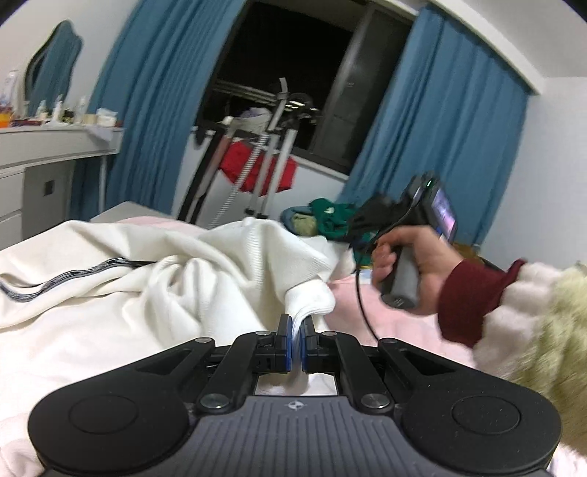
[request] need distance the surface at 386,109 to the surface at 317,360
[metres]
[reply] Approx. 1.89 m.
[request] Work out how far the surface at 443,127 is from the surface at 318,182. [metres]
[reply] Approx. 1.07 m.
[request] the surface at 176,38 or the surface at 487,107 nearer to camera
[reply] The surface at 176,38.
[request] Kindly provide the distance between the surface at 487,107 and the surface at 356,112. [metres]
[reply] Approx. 1.17 m.
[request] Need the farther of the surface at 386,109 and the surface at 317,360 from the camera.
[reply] The surface at 386,109.
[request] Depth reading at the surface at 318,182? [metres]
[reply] Approx. 1.85 m.
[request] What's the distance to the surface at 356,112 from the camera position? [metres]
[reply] Approx. 1.81 m.
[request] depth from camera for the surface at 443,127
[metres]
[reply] Approx. 1.69 m.
